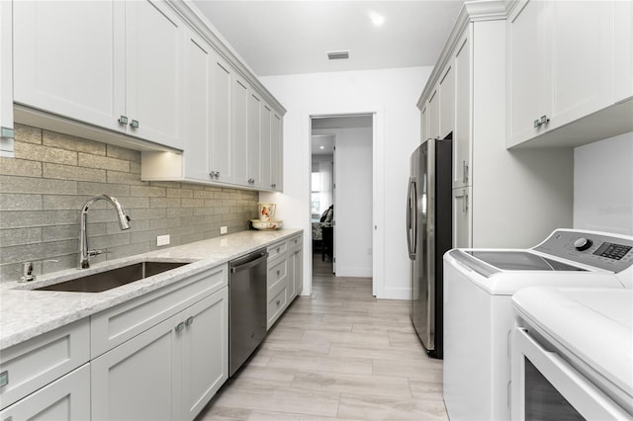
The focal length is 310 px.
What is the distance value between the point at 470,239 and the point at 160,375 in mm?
1926

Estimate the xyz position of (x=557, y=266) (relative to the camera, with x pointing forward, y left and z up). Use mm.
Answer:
(1416, -1111, -258)

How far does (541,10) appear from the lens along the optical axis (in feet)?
5.25

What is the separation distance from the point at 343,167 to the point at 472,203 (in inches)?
134

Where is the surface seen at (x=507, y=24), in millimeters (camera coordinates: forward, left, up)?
(1982, -1236, 1204)

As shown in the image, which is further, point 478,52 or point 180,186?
point 180,186

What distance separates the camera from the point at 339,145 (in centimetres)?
531

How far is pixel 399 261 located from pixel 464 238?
1.91m

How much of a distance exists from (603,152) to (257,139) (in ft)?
9.17

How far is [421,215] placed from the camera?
8.80ft

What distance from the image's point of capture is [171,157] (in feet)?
6.61

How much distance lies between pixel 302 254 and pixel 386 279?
3.78 ft

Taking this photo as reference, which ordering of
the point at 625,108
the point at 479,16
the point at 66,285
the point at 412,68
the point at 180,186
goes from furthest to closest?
the point at 412,68 → the point at 180,186 → the point at 479,16 → the point at 66,285 → the point at 625,108

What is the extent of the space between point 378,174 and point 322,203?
622cm

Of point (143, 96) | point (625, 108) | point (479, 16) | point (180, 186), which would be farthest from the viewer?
point (180, 186)

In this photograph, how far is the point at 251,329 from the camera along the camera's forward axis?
2324 mm

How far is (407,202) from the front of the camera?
3066mm

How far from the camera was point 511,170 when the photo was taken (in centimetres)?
202

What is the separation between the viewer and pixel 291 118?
420 centimetres

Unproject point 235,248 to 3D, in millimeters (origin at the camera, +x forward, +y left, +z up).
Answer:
(2289, 601, -284)

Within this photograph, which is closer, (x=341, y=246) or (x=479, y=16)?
(x=479, y=16)

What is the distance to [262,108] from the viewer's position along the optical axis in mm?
3465

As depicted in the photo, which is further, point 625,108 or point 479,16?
point 479,16
